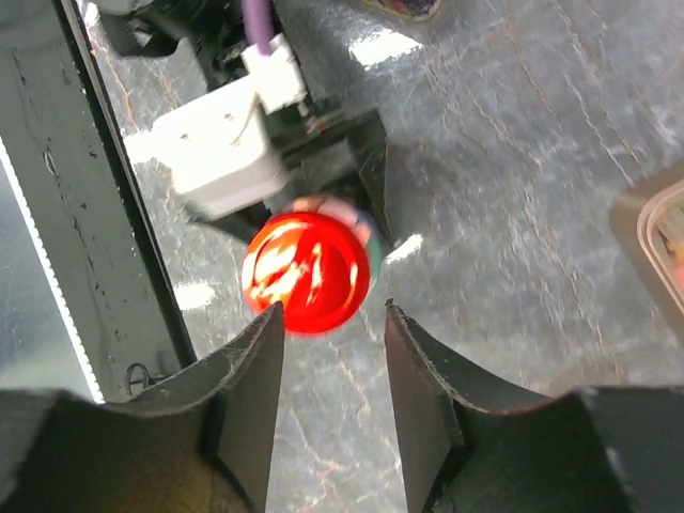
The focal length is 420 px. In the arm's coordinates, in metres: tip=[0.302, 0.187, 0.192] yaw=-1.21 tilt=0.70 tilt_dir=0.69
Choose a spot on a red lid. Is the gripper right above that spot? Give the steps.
Red lid: pixel (305, 262)
Spot straight below the gripper: (366, 278)
Error right in the picture ≈ -0.029 m
Error up in the picture ≈ 0.006 m
Picture right, in the arm's axes = (cos(yaw), sin(yaw)) = (cos(-1.21), sin(-1.21)) = (0.353, -0.936)
Picture up, in the arm's axes = (-sin(yaw), cos(yaw)) = (0.936, 0.353)
Move = error right × picture right + error up × picture up = -0.029 × (0.353, -0.936) + 0.006 × (0.936, 0.353) = (-0.005, 0.029) m
Goal = tip + move = (0.302, 0.187) + (-0.005, 0.029) = (0.297, 0.216) m
Length of the move = √((-0.005)² + 0.029²) = 0.029 m
Lined up (within 0.02 m)? 0.029 ≥ 0.02, so no
